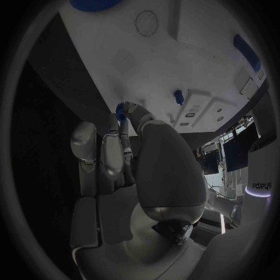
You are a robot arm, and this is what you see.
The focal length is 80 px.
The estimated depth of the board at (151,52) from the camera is 7.0 centimetres.
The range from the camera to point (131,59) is 7.8 centimetres.
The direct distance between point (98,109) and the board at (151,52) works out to 14.0 centimetres.
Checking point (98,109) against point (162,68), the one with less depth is point (162,68).
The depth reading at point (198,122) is 18.1 centimetres.
